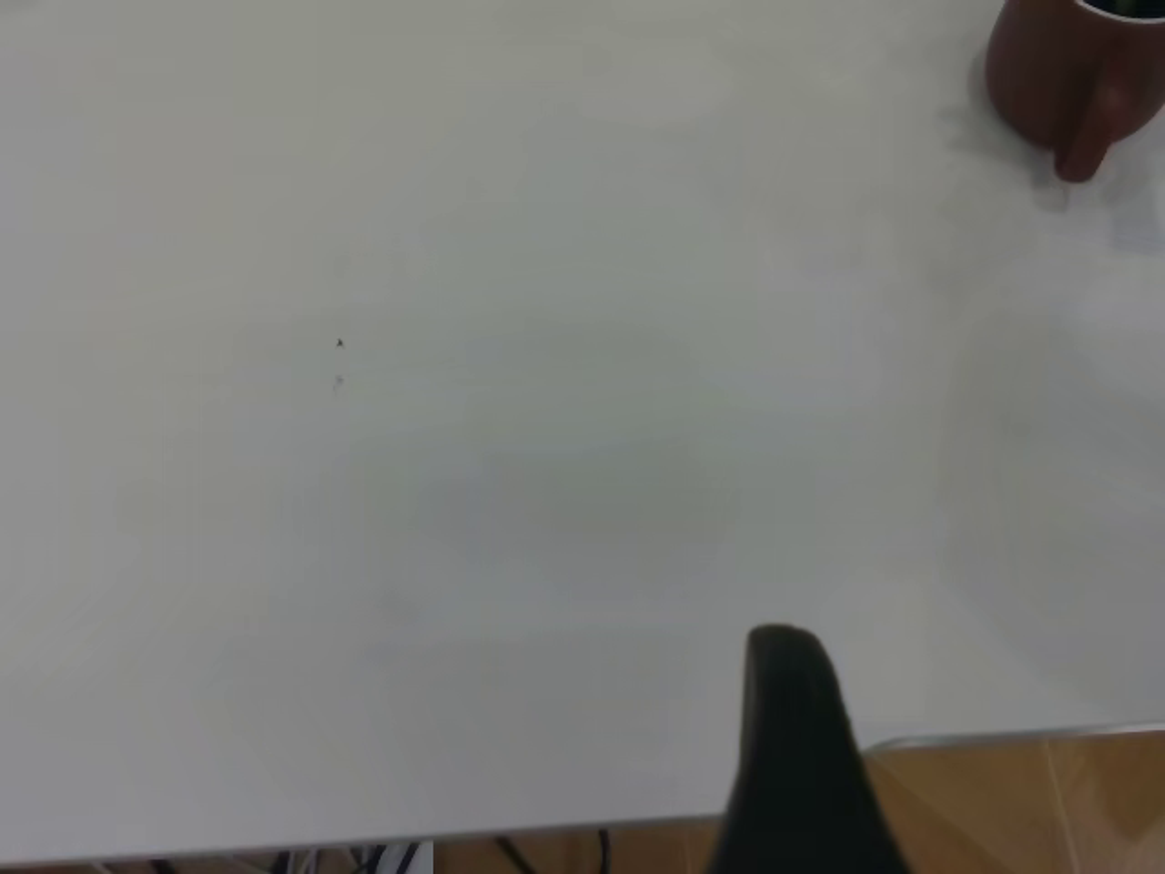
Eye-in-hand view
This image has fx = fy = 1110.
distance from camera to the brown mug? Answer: About 21.4 in
